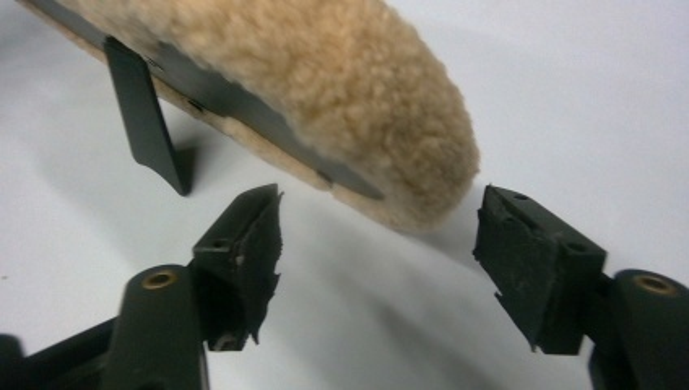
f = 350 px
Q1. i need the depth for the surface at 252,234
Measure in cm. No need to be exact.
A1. 7 cm

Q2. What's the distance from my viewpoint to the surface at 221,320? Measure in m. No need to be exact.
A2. 0.07 m

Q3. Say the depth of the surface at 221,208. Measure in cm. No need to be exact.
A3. 18 cm

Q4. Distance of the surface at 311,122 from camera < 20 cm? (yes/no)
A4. Yes

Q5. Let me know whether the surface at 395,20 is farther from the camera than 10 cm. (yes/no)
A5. No

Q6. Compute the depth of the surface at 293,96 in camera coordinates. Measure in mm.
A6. 64 mm

